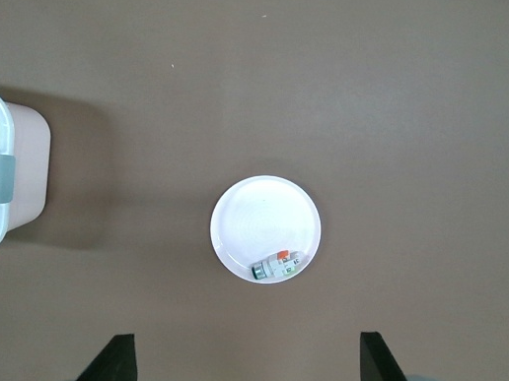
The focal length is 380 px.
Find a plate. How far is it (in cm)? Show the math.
Location: (265, 217)
Endpoints: (210, 229), (320, 229)
Size in pixels = 320 - 210 = 110 px
True size ≈ 18.5 cm
Depth = focal length * true size / size in pixels = 380 * 18.5 / 110 = 63.9 cm
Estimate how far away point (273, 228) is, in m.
0.65
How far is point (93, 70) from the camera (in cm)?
62.5
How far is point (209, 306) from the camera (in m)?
0.68
